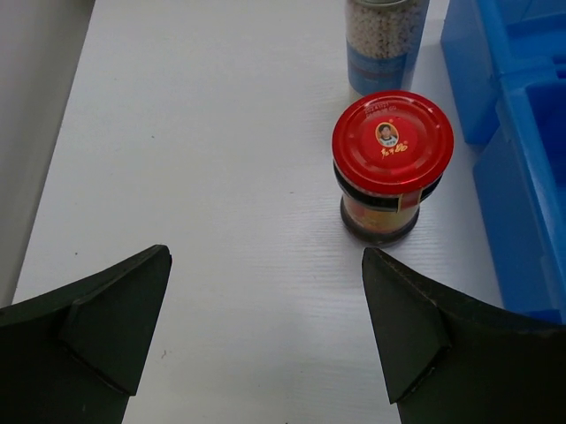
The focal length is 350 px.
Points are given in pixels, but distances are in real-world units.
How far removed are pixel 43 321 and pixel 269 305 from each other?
0.252 m

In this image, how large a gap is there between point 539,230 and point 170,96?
0.388 metres

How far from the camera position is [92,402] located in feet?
0.297

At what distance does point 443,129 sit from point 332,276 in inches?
6.38

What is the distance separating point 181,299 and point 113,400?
9.29 inches

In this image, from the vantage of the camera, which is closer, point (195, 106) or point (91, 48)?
point (195, 106)

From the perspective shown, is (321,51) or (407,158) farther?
(321,51)

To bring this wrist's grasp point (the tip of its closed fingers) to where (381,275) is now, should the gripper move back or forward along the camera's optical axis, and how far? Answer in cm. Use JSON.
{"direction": "back", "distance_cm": 2.8}

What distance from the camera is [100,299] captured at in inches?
3.71

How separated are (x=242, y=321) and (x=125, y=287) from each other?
21.9 centimetres

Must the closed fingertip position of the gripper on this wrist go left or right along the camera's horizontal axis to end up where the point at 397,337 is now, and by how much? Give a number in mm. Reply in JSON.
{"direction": "right", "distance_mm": 42}

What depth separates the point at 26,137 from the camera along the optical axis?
1.470ft

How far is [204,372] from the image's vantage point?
307 millimetres

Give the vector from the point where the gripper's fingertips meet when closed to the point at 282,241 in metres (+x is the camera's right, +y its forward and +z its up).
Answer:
(0.011, 0.180, -0.008)

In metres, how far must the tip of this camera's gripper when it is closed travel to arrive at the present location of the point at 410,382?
0.075

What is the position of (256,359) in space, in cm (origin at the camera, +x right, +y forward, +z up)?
(-1.7, 30.1, -12.6)

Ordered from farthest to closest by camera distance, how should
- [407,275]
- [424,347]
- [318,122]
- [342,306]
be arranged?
[318,122]
[342,306]
[407,275]
[424,347]

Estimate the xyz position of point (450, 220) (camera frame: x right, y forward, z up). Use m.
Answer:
(0.153, 0.303, -0.004)

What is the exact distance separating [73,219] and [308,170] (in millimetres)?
270

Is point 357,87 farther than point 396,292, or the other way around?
point 357,87

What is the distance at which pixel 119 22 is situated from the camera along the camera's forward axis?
48.2 centimetres

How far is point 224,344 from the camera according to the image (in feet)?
1.021

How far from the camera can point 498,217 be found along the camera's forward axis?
264 millimetres

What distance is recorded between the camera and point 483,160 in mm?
284

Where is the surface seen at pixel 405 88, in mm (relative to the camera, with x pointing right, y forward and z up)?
(115, 308, 113)

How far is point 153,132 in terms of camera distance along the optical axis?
0.407m

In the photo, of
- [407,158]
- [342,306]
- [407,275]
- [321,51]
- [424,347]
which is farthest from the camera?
[321,51]
